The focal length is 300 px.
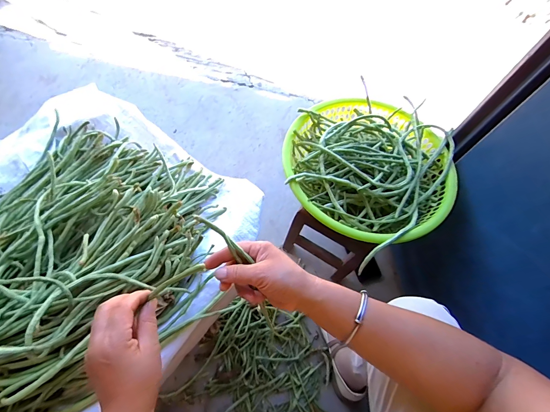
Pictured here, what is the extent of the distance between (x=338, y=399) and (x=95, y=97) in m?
0.888

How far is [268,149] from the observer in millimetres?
1057

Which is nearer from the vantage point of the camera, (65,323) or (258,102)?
(65,323)

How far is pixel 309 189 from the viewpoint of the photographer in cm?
65.2

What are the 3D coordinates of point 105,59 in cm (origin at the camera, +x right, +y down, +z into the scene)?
(-69.1, -59.8, 120.2)

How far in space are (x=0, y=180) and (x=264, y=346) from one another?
26.19 inches

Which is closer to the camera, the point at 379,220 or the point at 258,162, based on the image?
the point at 379,220

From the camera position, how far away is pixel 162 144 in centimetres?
60.4

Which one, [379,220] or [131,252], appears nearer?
[131,252]

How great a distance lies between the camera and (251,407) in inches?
27.80

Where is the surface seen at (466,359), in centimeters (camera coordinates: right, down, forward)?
(20.2, 16.2, 32.6)

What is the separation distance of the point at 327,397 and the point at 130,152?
0.720m

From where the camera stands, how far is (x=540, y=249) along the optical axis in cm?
50.8

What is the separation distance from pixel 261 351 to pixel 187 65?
1.117 m

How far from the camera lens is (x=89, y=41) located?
1.242 m

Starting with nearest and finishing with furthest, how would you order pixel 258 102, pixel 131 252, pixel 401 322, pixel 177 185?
pixel 401 322 → pixel 131 252 → pixel 177 185 → pixel 258 102

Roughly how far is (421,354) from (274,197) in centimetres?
68.4

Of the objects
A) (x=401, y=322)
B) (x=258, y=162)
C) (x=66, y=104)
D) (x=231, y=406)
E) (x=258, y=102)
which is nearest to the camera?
(x=401, y=322)

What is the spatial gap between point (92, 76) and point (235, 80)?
55.2cm

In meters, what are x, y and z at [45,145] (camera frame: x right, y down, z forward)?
(-0.431, -0.115, 0.547)

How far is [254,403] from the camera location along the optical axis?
27.95 inches

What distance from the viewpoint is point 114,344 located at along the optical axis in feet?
0.897

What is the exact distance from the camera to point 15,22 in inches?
48.43
